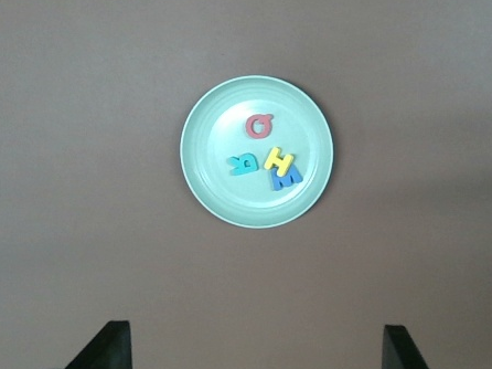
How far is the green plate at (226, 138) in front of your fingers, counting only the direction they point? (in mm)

420

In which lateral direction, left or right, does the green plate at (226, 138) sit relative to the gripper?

left

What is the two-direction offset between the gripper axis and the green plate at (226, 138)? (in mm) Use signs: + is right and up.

[-68, 88]

